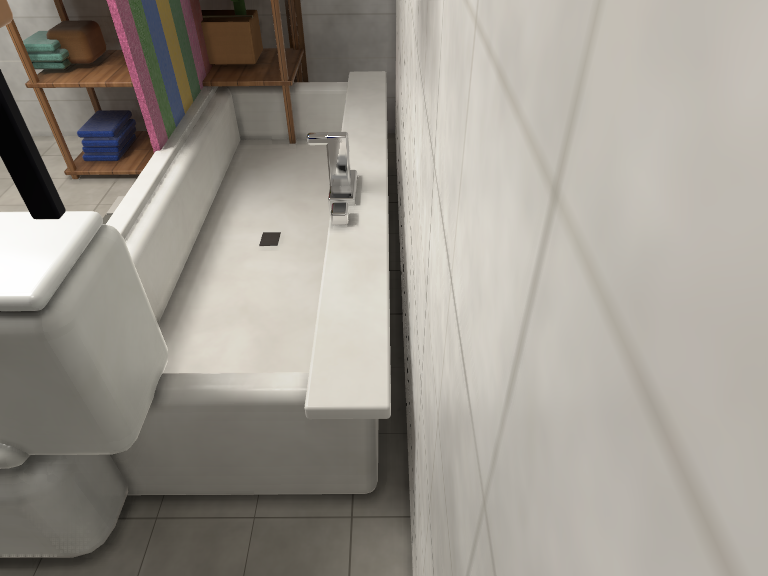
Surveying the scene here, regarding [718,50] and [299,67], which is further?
[299,67]

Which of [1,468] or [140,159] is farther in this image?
[140,159]

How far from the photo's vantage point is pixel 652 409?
0.458 ft

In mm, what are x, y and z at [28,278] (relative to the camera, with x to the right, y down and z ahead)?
(-659, -18, 1000)

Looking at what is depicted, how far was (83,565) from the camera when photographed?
1.556 m

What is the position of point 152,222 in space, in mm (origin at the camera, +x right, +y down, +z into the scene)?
(-848, -240, 1977)

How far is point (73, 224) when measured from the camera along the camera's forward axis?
113.3cm

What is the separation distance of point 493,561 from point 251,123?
3047 mm

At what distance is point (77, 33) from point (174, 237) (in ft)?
5.257

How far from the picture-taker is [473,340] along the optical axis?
42.7 centimetres

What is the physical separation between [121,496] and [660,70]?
1.824 meters

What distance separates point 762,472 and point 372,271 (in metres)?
1.594

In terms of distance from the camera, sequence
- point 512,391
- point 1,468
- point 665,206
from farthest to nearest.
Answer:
point 1,468
point 512,391
point 665,206

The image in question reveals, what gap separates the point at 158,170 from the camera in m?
2.188

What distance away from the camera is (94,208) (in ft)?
9.825

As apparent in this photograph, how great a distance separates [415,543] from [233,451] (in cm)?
56.1

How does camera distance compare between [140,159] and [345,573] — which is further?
[140,159]

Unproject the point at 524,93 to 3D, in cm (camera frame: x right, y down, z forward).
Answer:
(6.9, -9.6, 26.5)

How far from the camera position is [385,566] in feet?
5.075

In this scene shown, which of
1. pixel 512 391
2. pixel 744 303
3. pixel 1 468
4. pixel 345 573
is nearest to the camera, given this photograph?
pixel 744 303

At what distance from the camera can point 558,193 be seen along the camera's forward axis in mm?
214

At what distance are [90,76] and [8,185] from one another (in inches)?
34.36

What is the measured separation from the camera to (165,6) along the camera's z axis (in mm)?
2382
